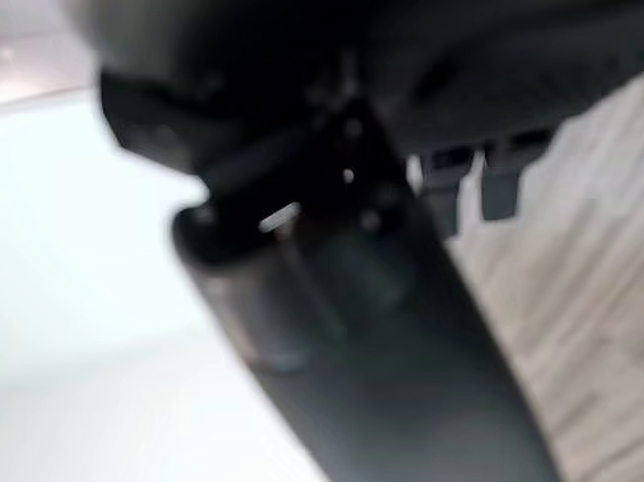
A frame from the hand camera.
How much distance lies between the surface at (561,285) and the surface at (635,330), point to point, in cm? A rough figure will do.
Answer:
19 cm
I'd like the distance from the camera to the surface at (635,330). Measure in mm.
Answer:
794 mm
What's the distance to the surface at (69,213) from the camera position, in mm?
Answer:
1482 mm
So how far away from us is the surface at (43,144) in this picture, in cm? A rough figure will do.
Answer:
134 cm
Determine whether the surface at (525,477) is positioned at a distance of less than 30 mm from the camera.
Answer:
no
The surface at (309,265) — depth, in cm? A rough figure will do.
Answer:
5 cm
